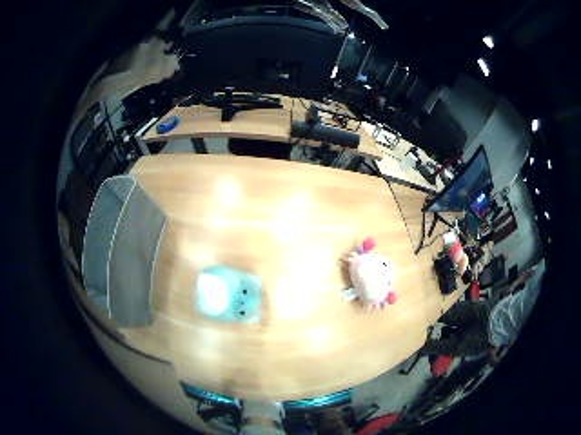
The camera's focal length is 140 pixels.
farther of the point at x=354, y=86 and the point at x=369, y=316:
the point at x=354, y=86
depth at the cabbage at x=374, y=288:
not in view
depth at the point at x=345, y=316:
25.5 cm
deeper of the long wooden table at x=298, y=212 and the point at x=420, y=238:
the point at x=420, y=238
